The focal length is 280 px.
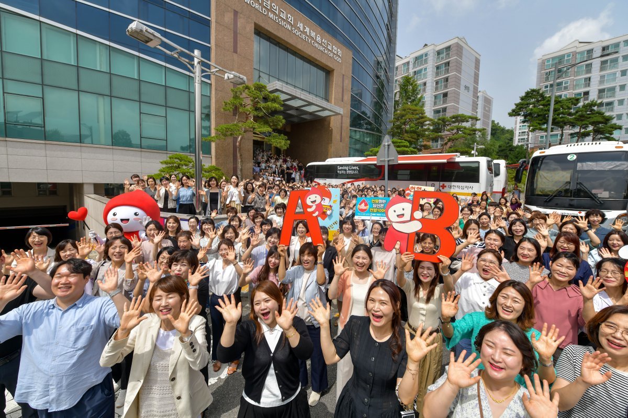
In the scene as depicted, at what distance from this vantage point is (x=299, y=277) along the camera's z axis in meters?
3.54

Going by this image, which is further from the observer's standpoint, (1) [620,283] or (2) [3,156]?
(2) [3,156]

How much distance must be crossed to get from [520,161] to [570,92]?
1997 inches

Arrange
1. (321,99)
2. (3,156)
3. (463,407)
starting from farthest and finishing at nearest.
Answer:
1. (321,99)
2. (3,156)
3. (463,407)

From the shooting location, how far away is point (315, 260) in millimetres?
3580

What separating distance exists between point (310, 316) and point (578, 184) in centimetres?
874

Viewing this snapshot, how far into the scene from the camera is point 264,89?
703 inches

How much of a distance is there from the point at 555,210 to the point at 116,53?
67.7ft

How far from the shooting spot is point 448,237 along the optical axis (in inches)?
133

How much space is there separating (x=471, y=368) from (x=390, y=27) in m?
52.0

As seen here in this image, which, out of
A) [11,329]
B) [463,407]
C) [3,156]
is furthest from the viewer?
[3,156]

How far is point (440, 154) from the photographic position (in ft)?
59.0

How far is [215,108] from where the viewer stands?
18.9 m

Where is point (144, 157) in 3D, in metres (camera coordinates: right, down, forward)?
(-9.97, -3.07, 16.75)

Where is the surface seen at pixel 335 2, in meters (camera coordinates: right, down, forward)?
(1.96, -19.19, 26.36)

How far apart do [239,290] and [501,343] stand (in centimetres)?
334

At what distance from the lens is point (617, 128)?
89.9 ft

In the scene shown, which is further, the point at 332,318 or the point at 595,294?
the point at 332,318

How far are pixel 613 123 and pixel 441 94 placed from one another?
23.9 m

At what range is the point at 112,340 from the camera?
2057 millimetres

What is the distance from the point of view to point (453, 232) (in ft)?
18.7

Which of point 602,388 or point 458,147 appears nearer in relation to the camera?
point 602,388

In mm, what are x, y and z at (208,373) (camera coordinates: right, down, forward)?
(-1264, 1970, 3393)
